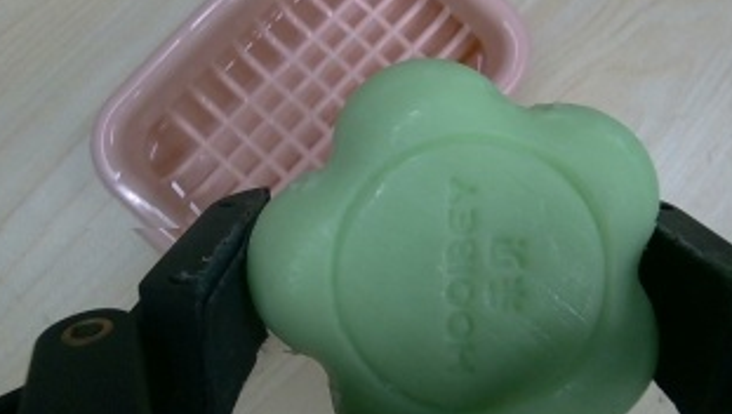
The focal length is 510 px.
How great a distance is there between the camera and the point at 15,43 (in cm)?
17.9

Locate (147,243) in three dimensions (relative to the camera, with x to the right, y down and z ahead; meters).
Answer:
(-0.074, 0.012, 0.178)

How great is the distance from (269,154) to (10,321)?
103 millimetres

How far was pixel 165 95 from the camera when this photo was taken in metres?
0.154

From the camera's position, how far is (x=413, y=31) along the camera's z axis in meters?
0.170

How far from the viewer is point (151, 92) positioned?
0.150 meters

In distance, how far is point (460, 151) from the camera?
0.231ft

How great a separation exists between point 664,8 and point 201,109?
0.175 meters

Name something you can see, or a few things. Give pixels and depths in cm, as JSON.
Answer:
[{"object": "green flower-shaped soap bar", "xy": [455, 262], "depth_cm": 7.2}, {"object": "pink soap dish", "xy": [250, 107], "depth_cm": 16.5}]

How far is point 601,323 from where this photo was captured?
7.5 centimetres

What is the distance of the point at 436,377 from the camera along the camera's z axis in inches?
2.94

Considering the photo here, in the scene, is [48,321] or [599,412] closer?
[599,412]

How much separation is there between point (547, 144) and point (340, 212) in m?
0.031

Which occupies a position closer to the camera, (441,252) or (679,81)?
(441,252)

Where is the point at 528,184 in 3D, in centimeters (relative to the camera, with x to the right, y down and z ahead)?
(2.3, -0.3, 7.1)

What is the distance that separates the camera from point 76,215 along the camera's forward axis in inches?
6.99

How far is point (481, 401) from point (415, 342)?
0.013m
